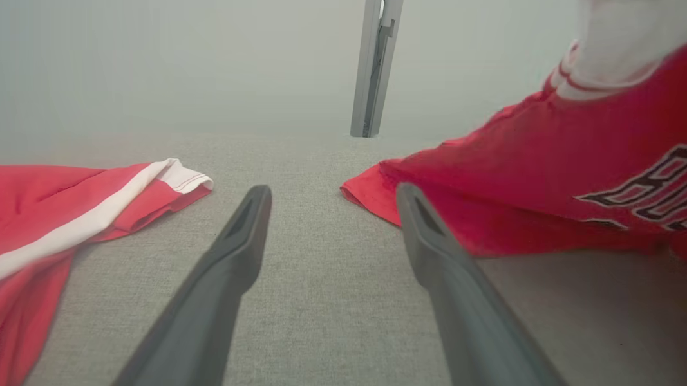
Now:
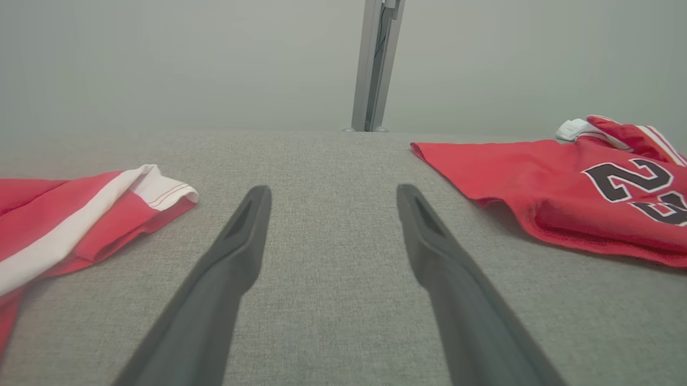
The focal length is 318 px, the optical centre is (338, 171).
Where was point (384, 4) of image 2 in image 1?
[381, 23]
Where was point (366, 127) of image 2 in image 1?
[364, 134]
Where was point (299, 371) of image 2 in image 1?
[291, 312]
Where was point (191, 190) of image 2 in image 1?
[208, 178]
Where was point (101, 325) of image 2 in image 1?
[138, 276]
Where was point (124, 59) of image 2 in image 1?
[143, 69]
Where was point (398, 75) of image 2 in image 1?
[393, 87]
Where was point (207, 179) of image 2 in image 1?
[219, 172]
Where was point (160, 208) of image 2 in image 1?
[183, 191]
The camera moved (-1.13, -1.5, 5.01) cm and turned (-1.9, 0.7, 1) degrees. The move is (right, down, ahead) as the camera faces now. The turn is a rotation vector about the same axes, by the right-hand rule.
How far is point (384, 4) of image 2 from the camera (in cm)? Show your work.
In image 1: (381, 23)
Lens distortion: small
With the camera's turn undone = (381, 23) rotated by (1.9, -0.7, -1) degrees = (375, 9)
Parallax in x = 375 - 384 = -9 px, too small to triangulate
Estimated depth ≈ 58.9 cm
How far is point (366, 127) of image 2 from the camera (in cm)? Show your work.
In image 1: (364, 134)
Lens distortion: small
With the camera's turn undone = (364, 134) rotated by (1.9, -0.7, -1) degrees = (359, 123)
Parallax in x = 359 - 366 = -7 px, too small to triangulate
Estimated depth ≈ 72.8 cm
